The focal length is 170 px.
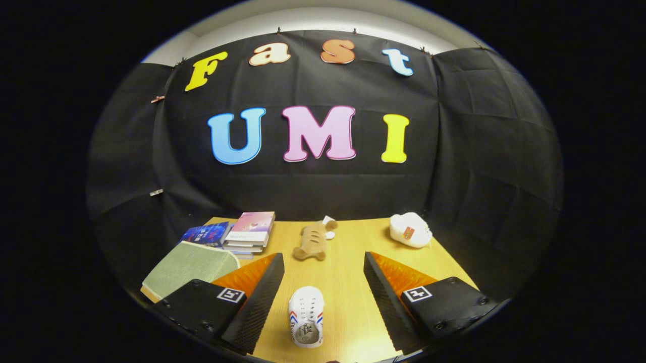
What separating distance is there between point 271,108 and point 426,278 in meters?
0.884

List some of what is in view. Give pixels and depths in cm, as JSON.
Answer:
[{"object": "wooden tabletop", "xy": [348, 283], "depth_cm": 41.5}]

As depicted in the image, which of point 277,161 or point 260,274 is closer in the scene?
point 260,274

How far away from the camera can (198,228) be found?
2.015 ft

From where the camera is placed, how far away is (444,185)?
81.9cm

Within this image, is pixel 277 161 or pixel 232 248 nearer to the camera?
pixel 232 248

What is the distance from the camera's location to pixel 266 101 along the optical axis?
688mm

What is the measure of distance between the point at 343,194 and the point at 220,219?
78.3cm

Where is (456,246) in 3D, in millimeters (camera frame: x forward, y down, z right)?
(686, 389, 752)

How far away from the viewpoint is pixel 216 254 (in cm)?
32.9

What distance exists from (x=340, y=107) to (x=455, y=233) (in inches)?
39.93

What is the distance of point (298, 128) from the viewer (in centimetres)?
74.8

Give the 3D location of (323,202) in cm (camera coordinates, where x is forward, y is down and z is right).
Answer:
(87.3, 8.7, -1.8)

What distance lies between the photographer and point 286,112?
0.717 m

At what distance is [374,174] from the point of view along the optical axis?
0.847 m

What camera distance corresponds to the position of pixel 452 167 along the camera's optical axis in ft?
2.474

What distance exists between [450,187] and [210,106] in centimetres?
148.2
